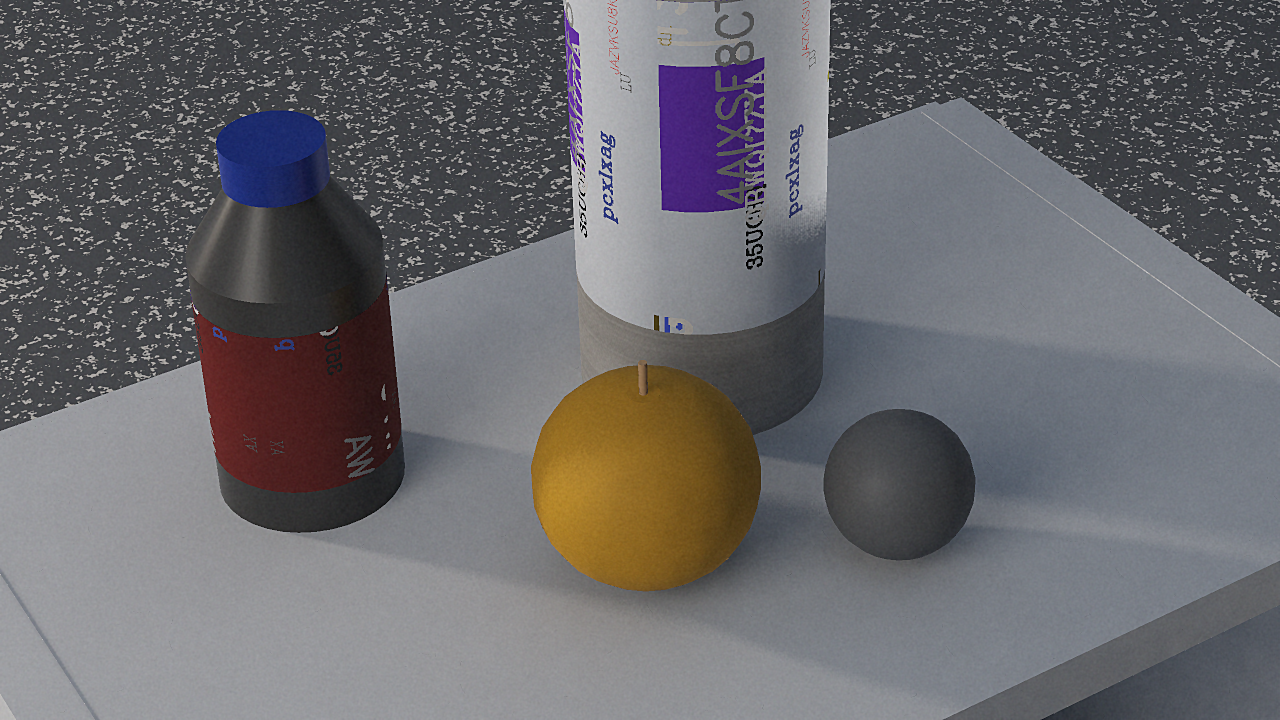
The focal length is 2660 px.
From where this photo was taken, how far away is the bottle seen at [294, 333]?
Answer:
73.4cm or so.
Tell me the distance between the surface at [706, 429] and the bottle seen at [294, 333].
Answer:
Looks like 11.7cm.
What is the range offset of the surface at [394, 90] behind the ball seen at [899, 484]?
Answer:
Roughly 148.2cm farther from the camera.
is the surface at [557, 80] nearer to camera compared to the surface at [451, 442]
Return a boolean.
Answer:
False
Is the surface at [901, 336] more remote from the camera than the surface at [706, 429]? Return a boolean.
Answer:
True
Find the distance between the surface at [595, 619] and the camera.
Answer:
Close to 74.1cm.
